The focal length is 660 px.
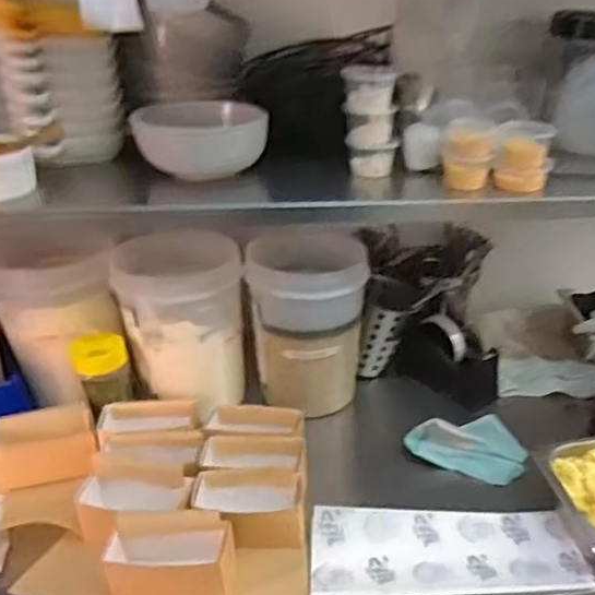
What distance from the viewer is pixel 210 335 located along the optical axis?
850mm

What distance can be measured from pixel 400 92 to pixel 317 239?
0.675 feet

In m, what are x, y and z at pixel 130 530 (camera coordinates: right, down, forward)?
(-0.163, 0.234, 0.661)

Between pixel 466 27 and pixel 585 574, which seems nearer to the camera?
pixel 585 574

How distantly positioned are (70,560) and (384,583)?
337 mm

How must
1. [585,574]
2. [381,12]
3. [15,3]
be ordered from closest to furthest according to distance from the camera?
[585,574] < [15,3] < [381,12]

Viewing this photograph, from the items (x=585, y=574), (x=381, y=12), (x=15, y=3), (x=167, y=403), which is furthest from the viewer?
(x=381, y=12)

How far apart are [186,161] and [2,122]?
0.225 metres

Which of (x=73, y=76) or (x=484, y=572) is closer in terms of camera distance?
(x=484, y=572)

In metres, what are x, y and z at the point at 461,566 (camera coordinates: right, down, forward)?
(0.179, 0.294, 0.670)

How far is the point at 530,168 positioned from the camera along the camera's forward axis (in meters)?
0.759

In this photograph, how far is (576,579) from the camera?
64.3cm

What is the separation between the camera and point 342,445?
987 mm

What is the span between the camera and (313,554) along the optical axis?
2.253ft

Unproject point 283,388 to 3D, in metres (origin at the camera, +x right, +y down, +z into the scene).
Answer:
(-0.015, 0.126, 0.895)

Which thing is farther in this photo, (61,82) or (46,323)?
(46,323)

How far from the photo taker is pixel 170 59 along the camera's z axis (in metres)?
0.881

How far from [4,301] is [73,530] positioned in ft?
1.053

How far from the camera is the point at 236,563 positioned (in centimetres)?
66.4

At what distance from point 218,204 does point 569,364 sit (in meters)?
0.595

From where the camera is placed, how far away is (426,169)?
2.725 feet

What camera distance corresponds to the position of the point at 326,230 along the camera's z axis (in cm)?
89.0

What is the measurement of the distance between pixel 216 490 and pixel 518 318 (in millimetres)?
617
